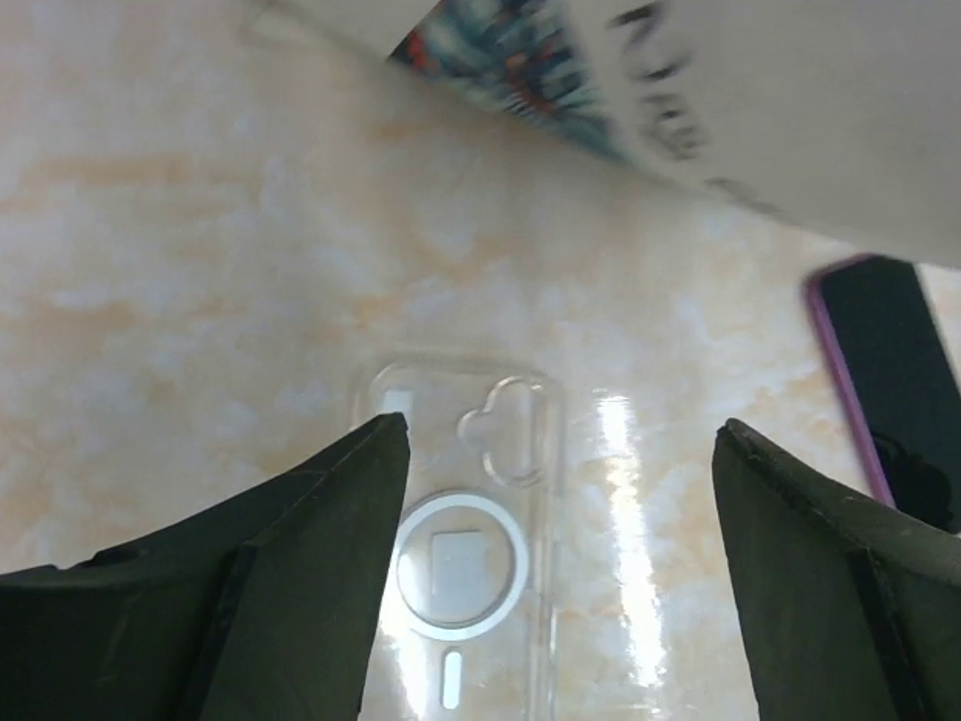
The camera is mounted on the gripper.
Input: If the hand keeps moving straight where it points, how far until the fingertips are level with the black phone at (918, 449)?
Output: 9.4 cm
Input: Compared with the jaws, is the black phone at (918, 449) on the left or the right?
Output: Right
